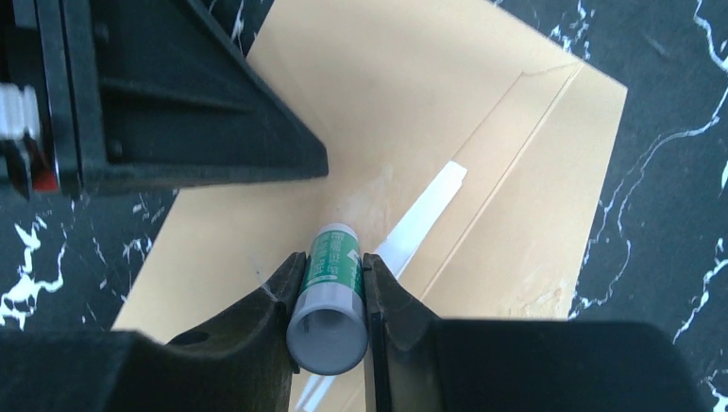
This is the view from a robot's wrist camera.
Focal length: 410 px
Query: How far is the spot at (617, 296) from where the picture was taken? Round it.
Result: 17 cm
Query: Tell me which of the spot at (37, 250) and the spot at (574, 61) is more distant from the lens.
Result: the spot at (37, 250)
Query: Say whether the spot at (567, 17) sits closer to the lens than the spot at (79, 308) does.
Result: yes
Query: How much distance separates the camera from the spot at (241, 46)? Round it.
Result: 16 cm
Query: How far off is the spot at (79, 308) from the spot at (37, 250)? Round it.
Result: 3 cm
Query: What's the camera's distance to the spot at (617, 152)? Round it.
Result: 16 cm
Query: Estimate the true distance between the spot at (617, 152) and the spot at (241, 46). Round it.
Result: 15 cm
